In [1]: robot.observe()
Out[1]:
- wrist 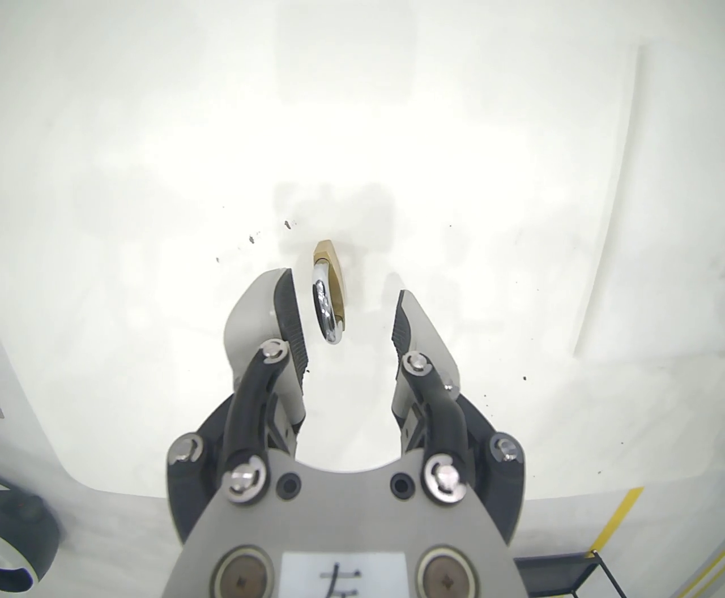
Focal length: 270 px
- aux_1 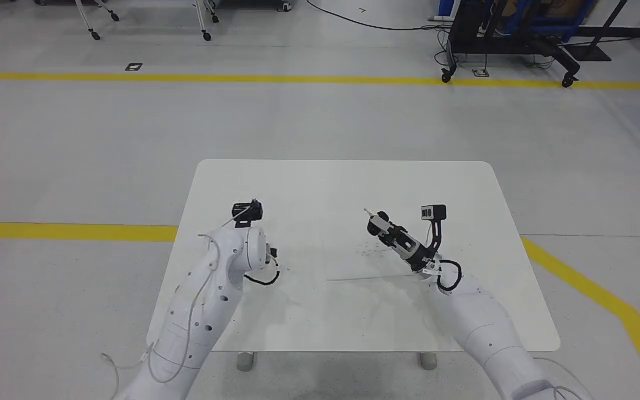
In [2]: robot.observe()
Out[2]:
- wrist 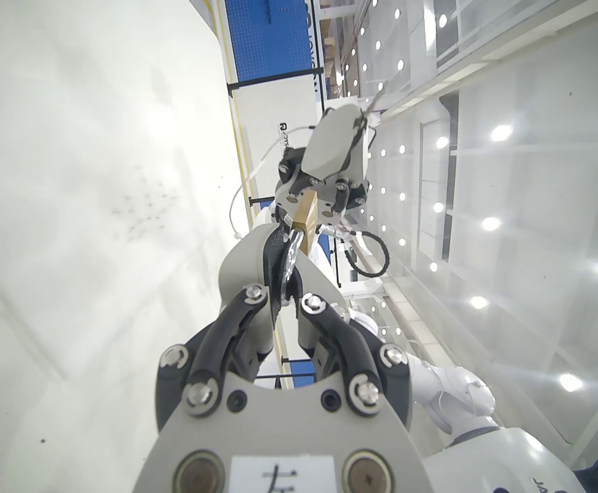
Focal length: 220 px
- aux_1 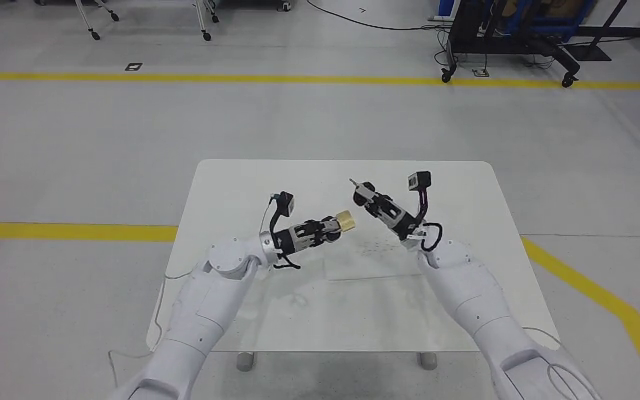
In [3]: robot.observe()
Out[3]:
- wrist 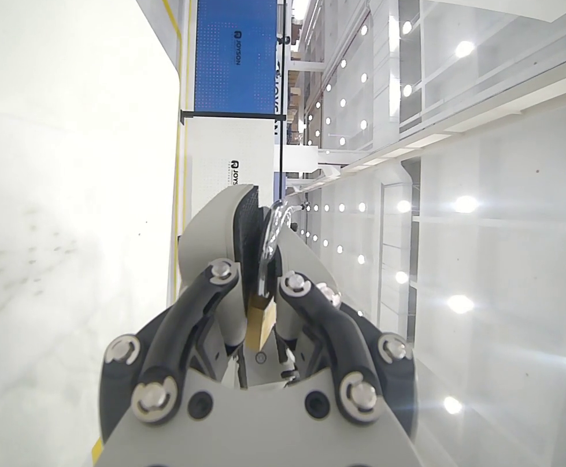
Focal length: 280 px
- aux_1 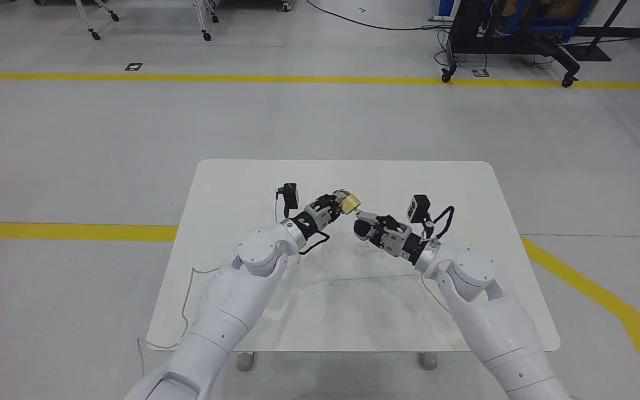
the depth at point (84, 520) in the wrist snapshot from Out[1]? around 47.0 inches
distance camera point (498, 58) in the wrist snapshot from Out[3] around 193.9 inches
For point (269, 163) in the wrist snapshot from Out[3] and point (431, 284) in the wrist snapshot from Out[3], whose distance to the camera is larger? point (431, 284) in the wrist snapshot from Out[3]
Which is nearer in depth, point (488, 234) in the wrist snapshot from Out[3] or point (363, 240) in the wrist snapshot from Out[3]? point (488, 234) in the wrist snapshot from Out[3]
